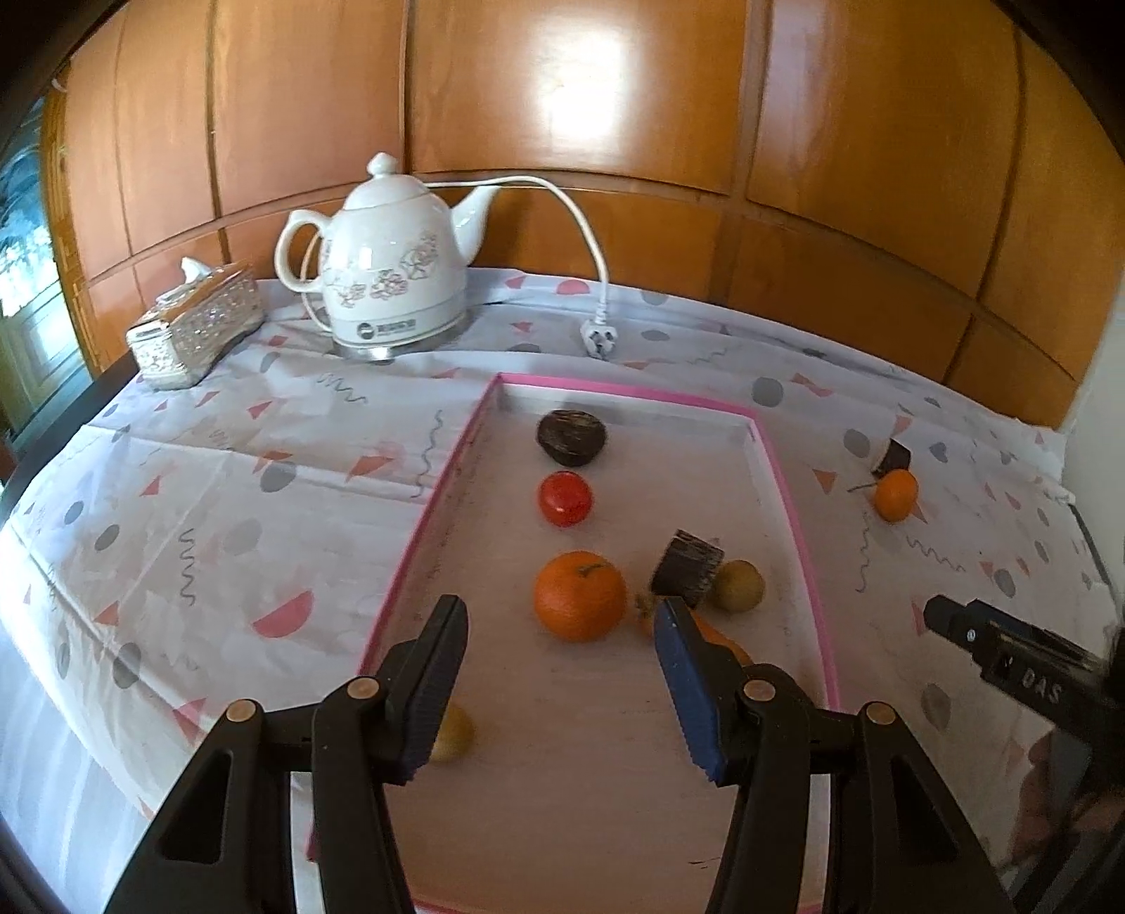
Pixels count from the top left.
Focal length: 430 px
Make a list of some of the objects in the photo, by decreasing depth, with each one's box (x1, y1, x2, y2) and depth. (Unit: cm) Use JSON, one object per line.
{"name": "white power plug", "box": [581, 320, 617, 361], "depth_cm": 38.1}
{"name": "white electric kettle", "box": [274, 153, 499, 360], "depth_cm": 31.3}
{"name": "small dark brown block", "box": [872, 439, 911, 479], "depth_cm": 27.9}
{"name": "dark brown round chocolate", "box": [536, 409, 607, 468], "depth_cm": 25.5}
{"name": "orange fruit", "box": [872, 469, 918, 523], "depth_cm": 24.9}
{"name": "red tomato", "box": [538, 471, 593, 527], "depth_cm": 21.9}
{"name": "green round fruit", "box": [709, 560, 766, 614], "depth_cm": 18.3}
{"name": "small dark brown block", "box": [650, 530, 725, 608], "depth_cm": 18.0}
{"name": "orange fruit", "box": [534, 551, 626, 642], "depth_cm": 16.5}
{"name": "white tray with pink rim", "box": [360, 375, 838, 914], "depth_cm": 13.8}
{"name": "green round fruit", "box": [430, 701, 475, 763], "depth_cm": 13.3}

